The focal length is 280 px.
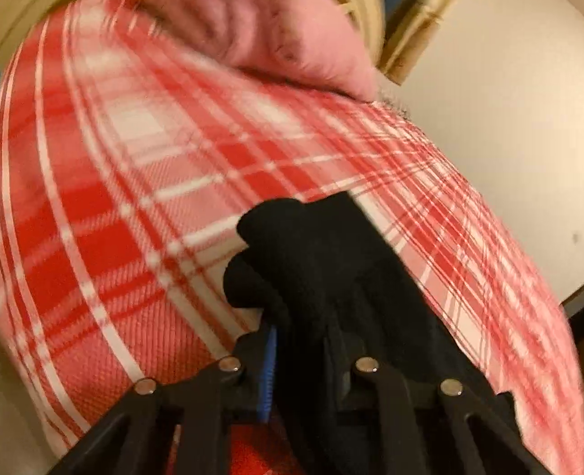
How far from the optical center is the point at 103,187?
0.141m

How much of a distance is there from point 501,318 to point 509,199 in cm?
176.1

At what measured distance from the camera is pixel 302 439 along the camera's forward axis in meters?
0.099

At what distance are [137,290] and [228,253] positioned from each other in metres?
0.056

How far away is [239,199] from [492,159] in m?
1.967

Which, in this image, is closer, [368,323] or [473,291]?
[368,323]

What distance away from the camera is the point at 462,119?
1.465 m

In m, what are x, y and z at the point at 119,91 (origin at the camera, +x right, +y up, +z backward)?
(-0.161, 0.136, -0.198)

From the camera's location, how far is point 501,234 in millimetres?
844

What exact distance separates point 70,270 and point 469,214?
2.509 ft

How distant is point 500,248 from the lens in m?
0.648

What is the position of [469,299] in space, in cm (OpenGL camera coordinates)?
(21.6, -7.5, -28.4)

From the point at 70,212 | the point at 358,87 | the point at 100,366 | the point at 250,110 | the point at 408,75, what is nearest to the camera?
the point at 100,366

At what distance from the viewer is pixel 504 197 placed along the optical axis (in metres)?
1.543

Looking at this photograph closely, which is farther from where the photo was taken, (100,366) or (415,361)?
(415,361)

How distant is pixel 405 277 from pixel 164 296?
0.137m

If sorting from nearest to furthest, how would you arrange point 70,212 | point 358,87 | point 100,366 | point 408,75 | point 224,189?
point 100,366 < point 70,212 < point 224,189 < point 358,87 < point 408,75

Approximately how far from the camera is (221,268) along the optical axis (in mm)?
148

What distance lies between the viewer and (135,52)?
0.254 meters

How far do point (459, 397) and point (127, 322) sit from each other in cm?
13.2

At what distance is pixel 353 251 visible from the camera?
0.156 meters

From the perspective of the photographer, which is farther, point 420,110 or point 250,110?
point 420,110

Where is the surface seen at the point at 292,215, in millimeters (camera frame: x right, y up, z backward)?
(0, 11, -143)
